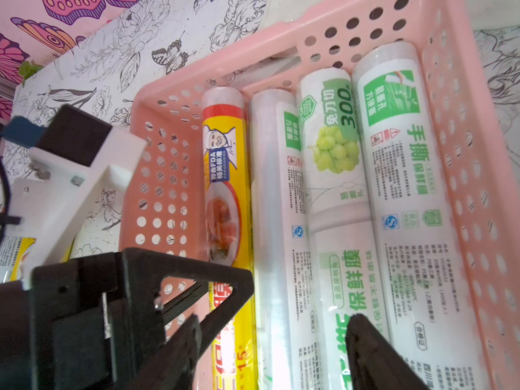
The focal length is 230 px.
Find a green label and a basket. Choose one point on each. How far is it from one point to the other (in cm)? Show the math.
Green label: at (389, 92), depth ≈ 15.7 cm
Basket: at (340, 28), depth ≈ 15.9 cm
Offset in the image plane ≈ 5.4 cm
Depth offset = 15.9 - 15.7 = 0.2 cm
Distance = √(offset in the image plane² + depth offset²) = √(5.4² + 0.2²) = 5.4 cm
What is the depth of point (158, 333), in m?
0.10
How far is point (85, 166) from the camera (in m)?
0.12
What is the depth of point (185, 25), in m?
0.34
